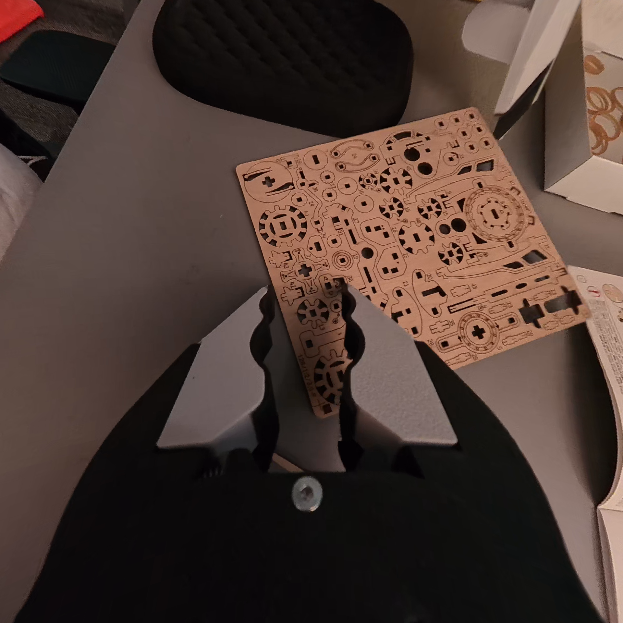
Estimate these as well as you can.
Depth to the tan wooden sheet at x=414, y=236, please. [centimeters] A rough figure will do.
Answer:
18 cm
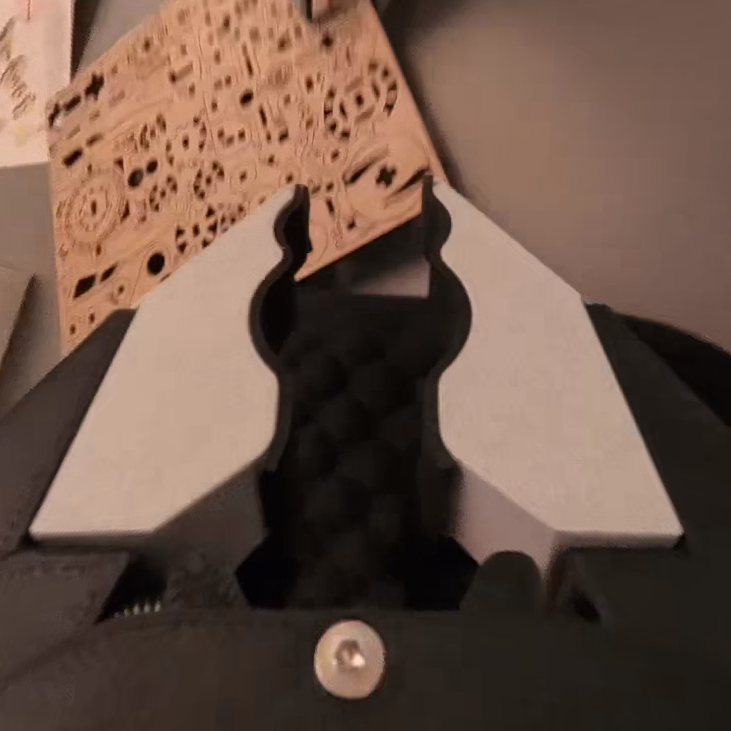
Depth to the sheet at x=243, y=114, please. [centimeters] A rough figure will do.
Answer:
23 cm
